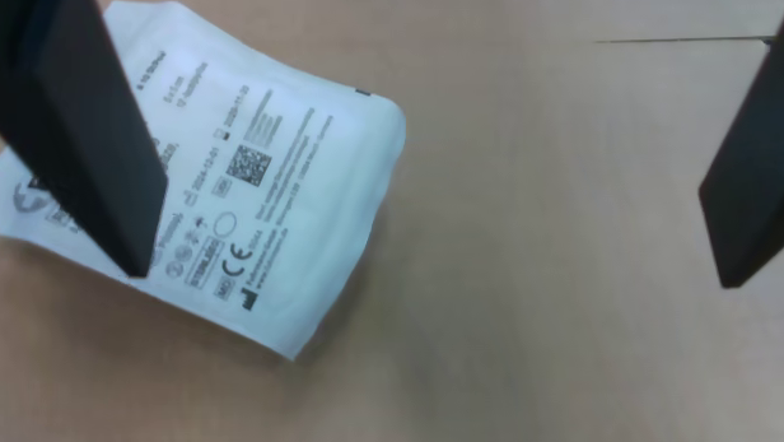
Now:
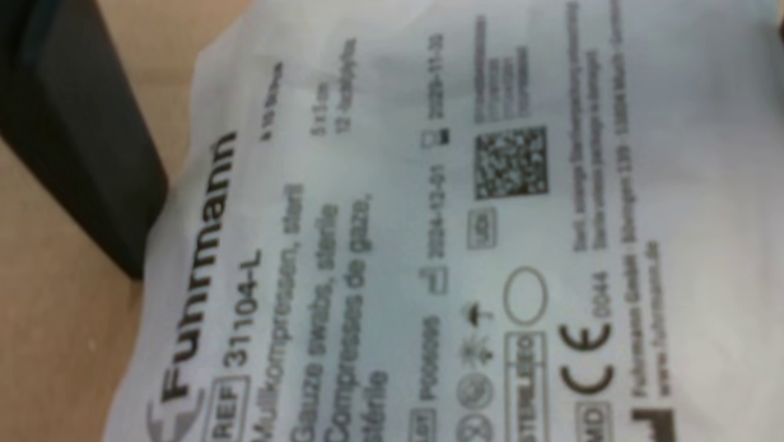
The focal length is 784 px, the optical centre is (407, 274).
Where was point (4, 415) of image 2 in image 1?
[17, 249]
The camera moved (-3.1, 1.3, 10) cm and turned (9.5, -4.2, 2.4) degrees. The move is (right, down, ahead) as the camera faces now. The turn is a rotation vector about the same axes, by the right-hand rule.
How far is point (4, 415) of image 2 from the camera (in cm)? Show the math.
Match in image 1: (17, 249)
Lens distortion: small
Without the rotation = (17, 249) rotated by (-9.5, 4.2, -2.4) degrees = (85, 393)
Parallax in x = 85 - 4 = 81 px
Pixels from centre = 85 - 407 = -322 px
Depth = (focal length × move right - pixels from centre × move ahead) / parallax = (784 × (-3.1) - (-322) × 10) / 81 = (-2430.4 - (-3220)) / 81 = 789.6 / 81 = 9.7 cm
